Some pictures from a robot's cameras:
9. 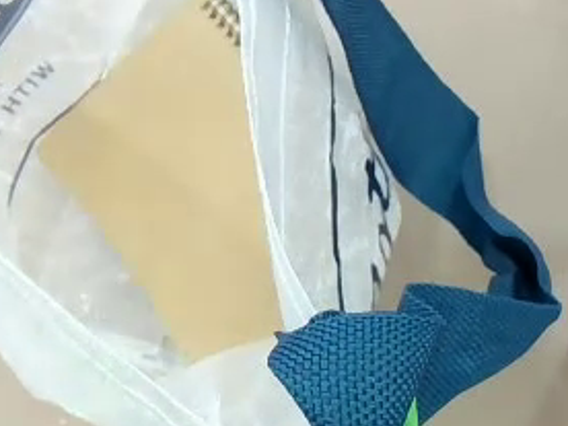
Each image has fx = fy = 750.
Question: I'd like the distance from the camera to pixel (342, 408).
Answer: That's 11.8 centimeters.

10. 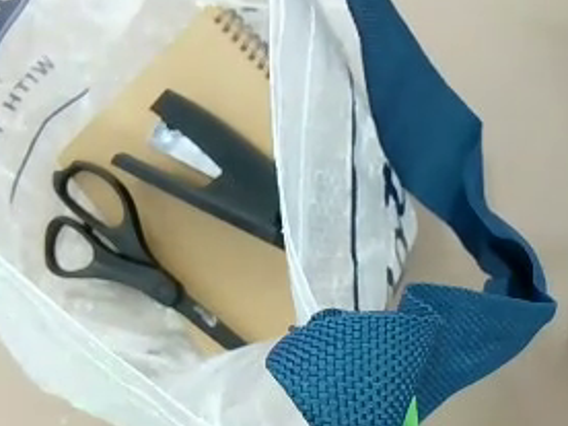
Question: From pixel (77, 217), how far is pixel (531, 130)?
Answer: roughly 28.2 centimeters

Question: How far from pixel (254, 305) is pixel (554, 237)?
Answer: Around 17.9 centimeters, point to point.

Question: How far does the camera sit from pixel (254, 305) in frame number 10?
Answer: Roughly 44.1 centimeters from the viewpoint.

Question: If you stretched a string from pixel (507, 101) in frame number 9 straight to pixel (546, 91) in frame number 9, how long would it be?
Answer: Estimated: 2.4 centimeters.

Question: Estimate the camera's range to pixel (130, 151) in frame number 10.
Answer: Its depth is about 45.6 centimeters.

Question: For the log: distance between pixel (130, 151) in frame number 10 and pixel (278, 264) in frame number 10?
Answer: Straight line: 11.6 centimeters.

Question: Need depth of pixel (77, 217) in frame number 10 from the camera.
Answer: Around 46.2 centimeters.

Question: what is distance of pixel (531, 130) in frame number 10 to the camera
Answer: Depth: 40.6 centimeters.

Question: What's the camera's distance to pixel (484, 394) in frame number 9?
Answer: About 38.7 centimeters.

